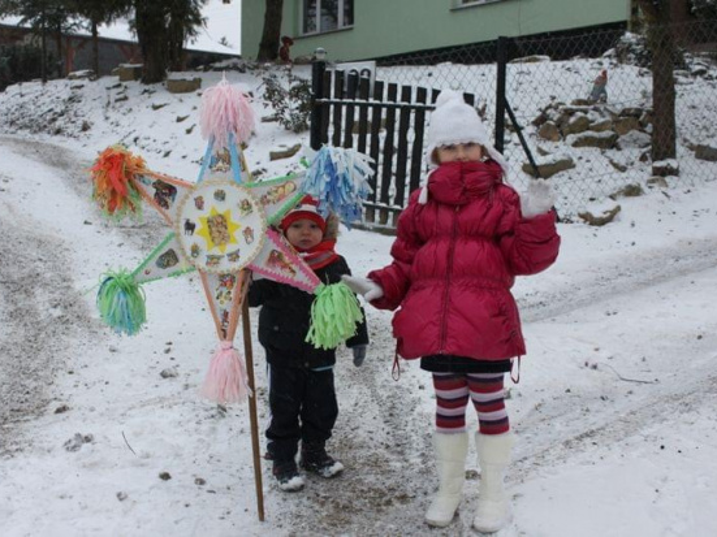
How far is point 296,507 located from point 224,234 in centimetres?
121

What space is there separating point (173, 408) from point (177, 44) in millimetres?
13251

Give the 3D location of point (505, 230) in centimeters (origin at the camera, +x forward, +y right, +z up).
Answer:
(289, 55, 14)

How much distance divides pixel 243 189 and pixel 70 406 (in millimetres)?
1913

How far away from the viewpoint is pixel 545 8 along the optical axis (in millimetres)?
13321

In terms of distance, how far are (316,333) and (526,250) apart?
0.85 meters

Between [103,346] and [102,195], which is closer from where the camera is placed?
[102,195]

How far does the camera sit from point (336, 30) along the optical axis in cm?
1770

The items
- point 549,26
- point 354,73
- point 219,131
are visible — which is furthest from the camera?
point 549,26

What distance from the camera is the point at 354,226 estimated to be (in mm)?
8367

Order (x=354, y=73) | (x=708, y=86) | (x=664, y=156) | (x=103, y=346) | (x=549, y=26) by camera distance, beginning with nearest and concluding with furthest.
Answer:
1. (x=103, y=346)
2. (x=354, y=73)
3. (x=664, y=156)
4. (x=708, y=86)
5. (x=549, y=26)

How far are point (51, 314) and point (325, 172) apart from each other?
135 inches

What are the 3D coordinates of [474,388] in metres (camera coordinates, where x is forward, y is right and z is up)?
(3.02, 0.45, -0.47)

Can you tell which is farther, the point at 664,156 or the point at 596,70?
the point at 596,70

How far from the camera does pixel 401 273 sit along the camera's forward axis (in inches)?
123

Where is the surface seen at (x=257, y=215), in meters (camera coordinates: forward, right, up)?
(3.08, -0.40, 0.21)

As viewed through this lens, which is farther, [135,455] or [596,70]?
[596,70]

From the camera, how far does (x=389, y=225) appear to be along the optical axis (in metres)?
8.18

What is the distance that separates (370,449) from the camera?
3.84m

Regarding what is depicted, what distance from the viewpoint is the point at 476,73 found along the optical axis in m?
12.7

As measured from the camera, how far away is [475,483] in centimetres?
344

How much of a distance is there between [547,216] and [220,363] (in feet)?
4.50

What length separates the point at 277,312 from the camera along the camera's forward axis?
136 inches
